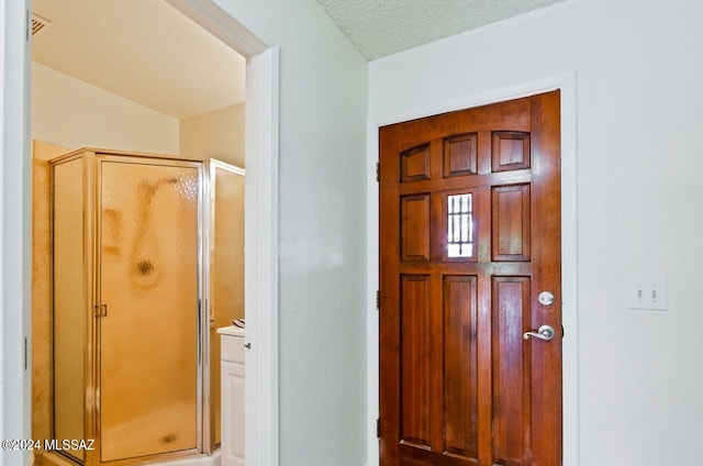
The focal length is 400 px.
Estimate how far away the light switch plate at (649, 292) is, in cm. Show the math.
Edges: (625, 294), (668, 294)
Real size ≈ 16.3 cm
Size in pixels = 668 - 625 = 43 px
Distance = focal length · real size / size in pixels = 400 · 16.3 / 43 = 151.6 cm
